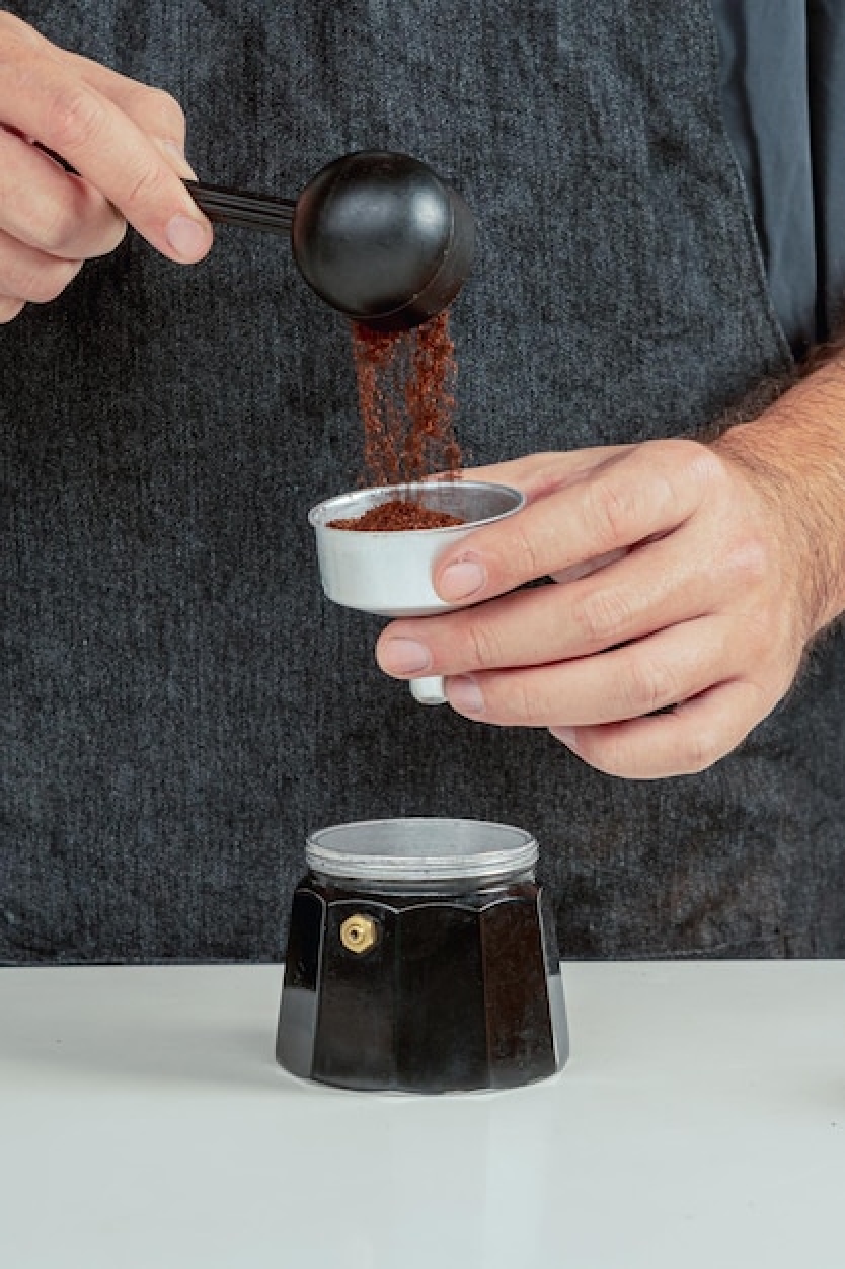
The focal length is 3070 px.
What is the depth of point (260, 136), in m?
1.024
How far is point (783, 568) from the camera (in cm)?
92.0
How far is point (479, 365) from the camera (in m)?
1.034
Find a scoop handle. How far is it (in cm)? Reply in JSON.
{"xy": [244, 207], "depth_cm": 84.2}
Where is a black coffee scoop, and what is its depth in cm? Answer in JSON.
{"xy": [365, 236], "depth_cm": 81.8}
